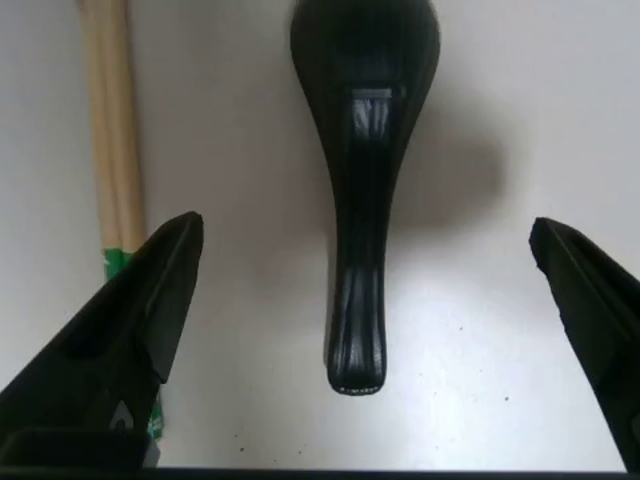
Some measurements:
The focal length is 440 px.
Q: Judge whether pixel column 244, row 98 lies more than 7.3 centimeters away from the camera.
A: Yep
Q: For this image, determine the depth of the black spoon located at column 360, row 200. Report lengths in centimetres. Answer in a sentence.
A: The black spoon located at column 360, row 200 sits about 14.4 centimeters away.
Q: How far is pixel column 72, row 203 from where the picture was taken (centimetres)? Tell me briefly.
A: Somewhere near 16.4 centimeters.
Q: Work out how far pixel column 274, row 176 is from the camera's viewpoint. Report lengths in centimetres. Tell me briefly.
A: Somewhere near 16.6 centimeters.
